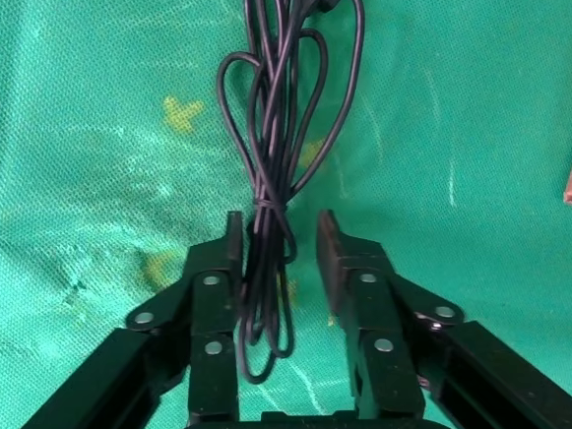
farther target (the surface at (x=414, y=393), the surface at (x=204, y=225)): surface at (x=204, y=225)
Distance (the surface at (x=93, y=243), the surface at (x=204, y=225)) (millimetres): 41
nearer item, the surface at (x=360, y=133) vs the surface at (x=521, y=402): surface at (x=521, y=402)
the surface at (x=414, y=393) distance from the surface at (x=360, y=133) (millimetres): 122
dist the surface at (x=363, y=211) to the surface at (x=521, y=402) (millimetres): 117
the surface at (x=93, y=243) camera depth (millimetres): 152
